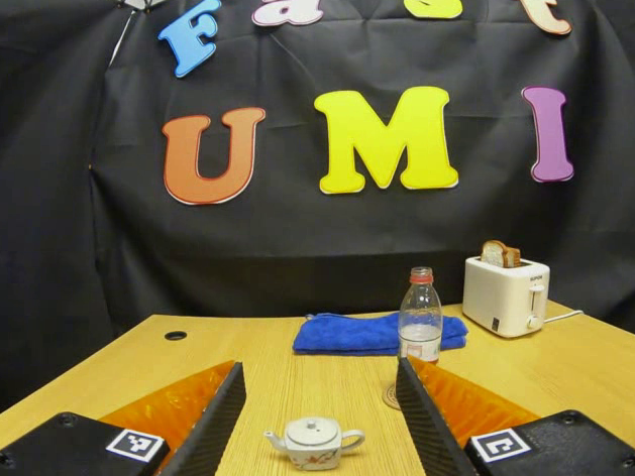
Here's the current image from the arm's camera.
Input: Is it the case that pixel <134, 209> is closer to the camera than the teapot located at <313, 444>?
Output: nope
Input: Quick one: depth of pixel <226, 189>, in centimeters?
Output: 79.8 cm
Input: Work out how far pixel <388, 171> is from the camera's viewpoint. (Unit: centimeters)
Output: 74.3 cm
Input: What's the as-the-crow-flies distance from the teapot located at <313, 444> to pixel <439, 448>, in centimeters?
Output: 22.8 cm
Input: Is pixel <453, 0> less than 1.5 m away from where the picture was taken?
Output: yep
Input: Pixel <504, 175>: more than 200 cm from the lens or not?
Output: nope
